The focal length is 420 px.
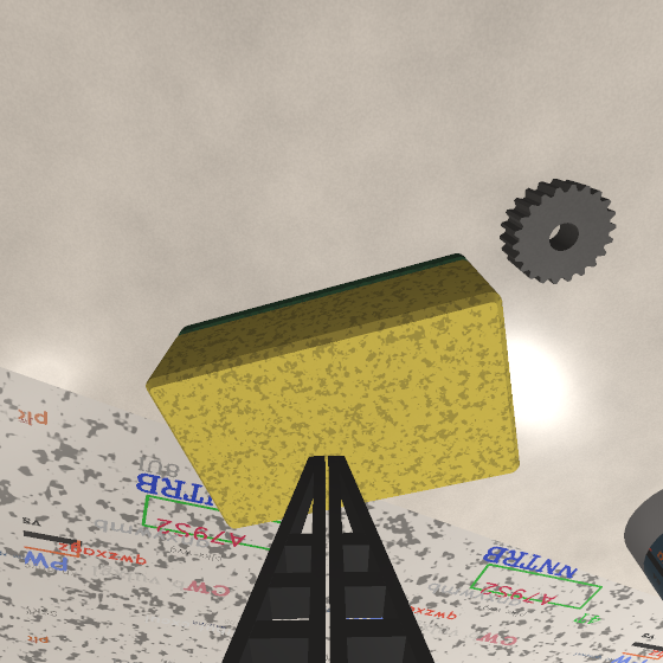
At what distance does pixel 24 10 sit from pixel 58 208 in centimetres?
5.1

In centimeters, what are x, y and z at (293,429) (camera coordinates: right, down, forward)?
(-1.2, 3.0, 13.0)

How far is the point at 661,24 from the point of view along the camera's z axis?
0.371 feet

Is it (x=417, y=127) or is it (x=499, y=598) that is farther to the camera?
(x=499, y=598)

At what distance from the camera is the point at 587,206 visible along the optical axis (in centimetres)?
12.4

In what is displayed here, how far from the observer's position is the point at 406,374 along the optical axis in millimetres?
121

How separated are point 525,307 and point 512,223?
3.3 cm

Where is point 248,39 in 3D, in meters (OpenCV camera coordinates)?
(-0.022, -0.079, 0.114)

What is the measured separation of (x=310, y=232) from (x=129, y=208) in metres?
0.058

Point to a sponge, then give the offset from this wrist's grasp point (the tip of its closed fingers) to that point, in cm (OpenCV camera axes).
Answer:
(346, 390), offset (0.6, -2.0, 0.6)

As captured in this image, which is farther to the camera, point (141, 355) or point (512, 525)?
point (512, 525)

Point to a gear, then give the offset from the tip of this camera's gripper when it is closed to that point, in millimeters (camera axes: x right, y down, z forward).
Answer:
(570, 237), offset (76, -67, 15)

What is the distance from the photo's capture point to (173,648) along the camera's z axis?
0.841 feet

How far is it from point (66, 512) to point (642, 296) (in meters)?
0.259

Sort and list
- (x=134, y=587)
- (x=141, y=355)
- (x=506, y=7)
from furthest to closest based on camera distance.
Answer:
1. (x=134, y=587)
2. (x=141, y=355)
3. (x=506, y=7)

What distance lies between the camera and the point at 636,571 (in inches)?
8.77

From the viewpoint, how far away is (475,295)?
0.367 feet

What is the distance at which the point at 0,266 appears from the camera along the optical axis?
0.144m

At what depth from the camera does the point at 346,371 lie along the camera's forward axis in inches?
4.73
